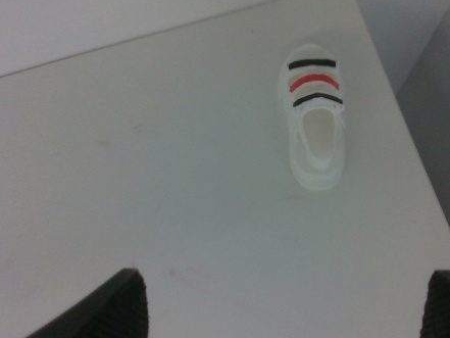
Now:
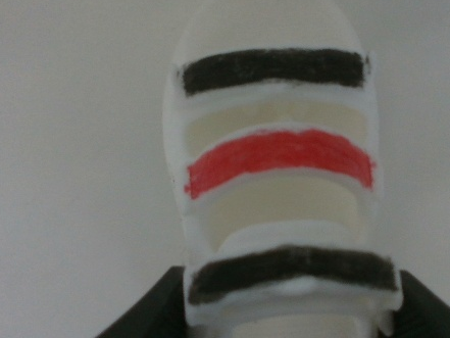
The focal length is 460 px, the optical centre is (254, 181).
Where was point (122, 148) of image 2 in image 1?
[261, 108]
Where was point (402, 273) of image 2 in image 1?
on the gripper
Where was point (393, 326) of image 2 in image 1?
on the gripper
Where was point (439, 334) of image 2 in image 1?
on the gripper
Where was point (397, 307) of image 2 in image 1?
on the gripper
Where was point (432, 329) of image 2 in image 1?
on the gripper
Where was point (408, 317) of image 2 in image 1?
on the gripper
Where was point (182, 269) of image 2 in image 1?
on the gripper
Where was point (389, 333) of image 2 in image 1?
on the gripper
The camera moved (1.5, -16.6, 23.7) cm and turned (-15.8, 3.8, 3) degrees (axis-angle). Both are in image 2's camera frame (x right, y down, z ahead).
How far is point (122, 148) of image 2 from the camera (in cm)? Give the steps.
Match in image 1: (261, 108)
Lens distortion: small
With the camera's turn undone = (261, 108) rotated by (15.8, -3.8, -3) degrees = (222, -31)
Parallax in y = -31 - 148 = -179 px
Pixels from centre = -31 - 181 = -212 px
Depth = (focal length * move down - pixels from centre * move ahead) / parallax = (460 * (-16.6) - (-212) * 23.7) / (-179) = (-7636 - (-5024.4)) / (-179) = -2611.6 / (-179) = 14.6 cm
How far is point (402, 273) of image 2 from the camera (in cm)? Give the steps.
Match in image 1: it moves with the camera, so can't triangulate
Depth by eye: about 11.2 cm
